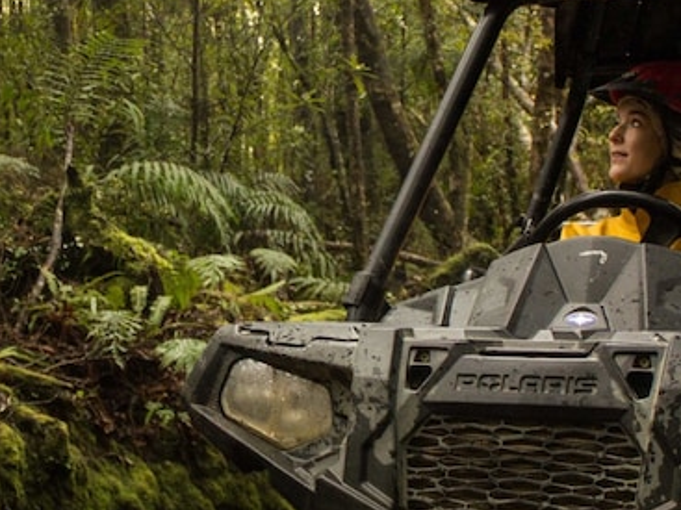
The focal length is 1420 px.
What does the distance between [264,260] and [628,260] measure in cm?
590

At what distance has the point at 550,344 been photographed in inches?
108

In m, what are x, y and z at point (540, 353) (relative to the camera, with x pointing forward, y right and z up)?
(2.70, 0.37, -0.18)

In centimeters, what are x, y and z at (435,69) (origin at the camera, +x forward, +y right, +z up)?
(1035, 67, 134)

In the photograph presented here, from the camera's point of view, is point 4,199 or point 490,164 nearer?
point 4,199

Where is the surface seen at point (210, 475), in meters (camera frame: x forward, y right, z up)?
(6.15, -0.57, -0.96)

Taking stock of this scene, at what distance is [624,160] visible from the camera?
4.67 m

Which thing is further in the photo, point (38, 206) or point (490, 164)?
point (490, 164)

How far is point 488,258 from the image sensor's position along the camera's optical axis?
26.3ft

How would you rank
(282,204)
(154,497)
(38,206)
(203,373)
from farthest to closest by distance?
(282,204), (38,206), (154,497), (203,373)

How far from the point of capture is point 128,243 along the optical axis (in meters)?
7.43

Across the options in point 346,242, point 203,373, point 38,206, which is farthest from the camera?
point 346,242

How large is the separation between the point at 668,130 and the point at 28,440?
8.22ft

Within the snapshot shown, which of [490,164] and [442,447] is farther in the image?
[490,164]

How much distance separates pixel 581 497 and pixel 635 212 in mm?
2111

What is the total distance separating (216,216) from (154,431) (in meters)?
3.04

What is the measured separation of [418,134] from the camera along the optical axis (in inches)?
629

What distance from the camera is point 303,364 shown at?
2922 millimetres

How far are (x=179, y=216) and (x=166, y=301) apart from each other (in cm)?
259

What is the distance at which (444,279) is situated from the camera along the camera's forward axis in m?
8.48

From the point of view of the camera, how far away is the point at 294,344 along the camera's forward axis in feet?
9.73

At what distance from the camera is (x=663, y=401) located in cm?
259

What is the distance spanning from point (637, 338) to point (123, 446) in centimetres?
350
